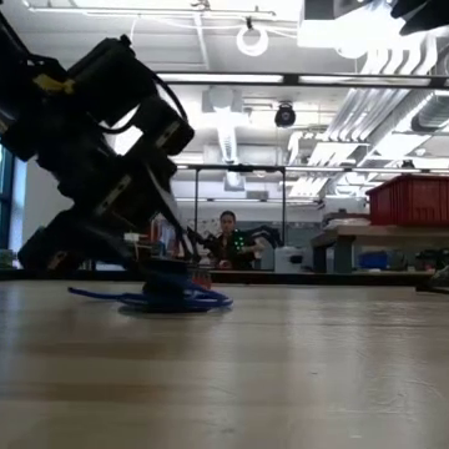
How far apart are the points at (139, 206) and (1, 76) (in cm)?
16.5
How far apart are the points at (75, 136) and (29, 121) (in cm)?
6.0
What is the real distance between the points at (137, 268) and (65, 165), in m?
0.113
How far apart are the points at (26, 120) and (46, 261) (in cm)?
13.5
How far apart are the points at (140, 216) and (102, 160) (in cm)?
8.6
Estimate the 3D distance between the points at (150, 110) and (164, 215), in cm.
8.4
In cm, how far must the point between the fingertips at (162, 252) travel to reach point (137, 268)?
2.3
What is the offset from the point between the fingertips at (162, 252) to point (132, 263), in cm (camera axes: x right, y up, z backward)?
-2.3, -0.9, 0.3
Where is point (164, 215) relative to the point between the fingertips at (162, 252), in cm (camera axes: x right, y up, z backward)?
0.2, 2.9, 0.4
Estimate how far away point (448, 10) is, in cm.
44.5
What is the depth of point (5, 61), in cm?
36.6
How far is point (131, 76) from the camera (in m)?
0.388
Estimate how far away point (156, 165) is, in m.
0.345
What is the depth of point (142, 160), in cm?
31.9
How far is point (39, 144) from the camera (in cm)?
36.8
